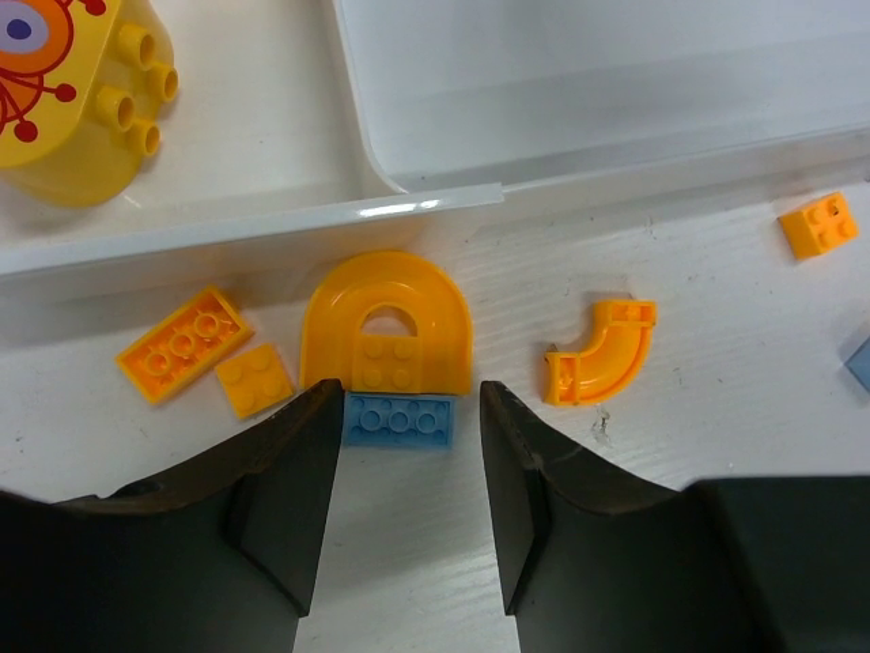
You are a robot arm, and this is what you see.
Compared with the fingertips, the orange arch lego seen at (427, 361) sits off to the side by 0.003 m to the right.
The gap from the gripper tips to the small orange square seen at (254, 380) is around 0.044 m.
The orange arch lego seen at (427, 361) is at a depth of 0.151 m.
